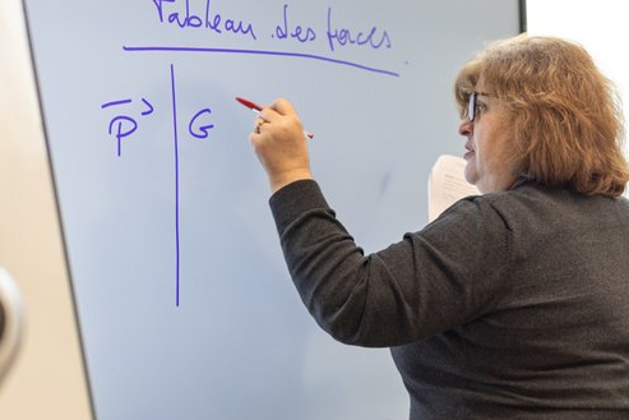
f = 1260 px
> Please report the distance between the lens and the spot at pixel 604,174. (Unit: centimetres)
About 170.2 centimetres
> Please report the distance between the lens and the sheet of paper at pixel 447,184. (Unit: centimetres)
About 212.5 centimetres
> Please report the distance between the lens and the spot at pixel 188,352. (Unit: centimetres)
About 171.6 centimetres
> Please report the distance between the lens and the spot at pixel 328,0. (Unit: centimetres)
About 195.0 centimetres
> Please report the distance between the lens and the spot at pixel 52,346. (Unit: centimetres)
About 123.5 centimetres
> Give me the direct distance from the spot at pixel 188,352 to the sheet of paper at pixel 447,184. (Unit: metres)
About 0.623 metres
